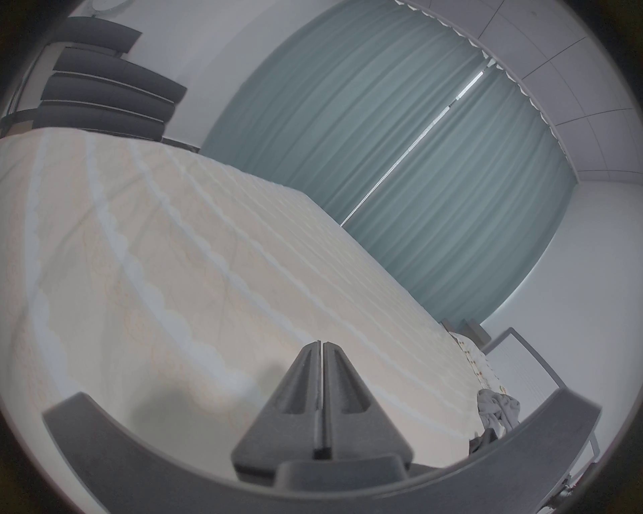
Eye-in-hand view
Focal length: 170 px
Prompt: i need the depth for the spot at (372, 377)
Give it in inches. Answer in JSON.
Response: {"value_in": 7.2}

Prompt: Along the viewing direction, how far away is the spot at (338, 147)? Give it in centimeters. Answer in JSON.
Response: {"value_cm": 119.9}

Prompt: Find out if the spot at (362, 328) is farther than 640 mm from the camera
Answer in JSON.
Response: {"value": false}

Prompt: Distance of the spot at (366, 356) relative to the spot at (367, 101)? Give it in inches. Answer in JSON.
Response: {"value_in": 64.0}

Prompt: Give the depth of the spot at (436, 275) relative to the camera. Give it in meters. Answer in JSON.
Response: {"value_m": 1.300}

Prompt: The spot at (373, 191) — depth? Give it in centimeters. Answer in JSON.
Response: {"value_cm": 123.2}

